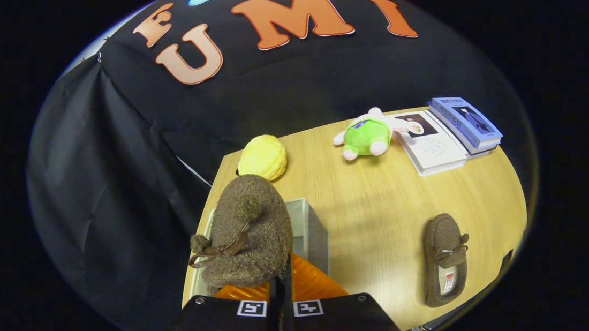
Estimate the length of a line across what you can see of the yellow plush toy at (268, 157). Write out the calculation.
Physical size ≈ 13.7 cm
Edge pixels: (242, 152), (286, 161)
Size in pixels = √((286 − 242)² + (161 − 152)²) = 45 px
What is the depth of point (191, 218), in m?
0.877
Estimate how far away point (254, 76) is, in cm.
55.5
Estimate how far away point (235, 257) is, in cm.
10.4
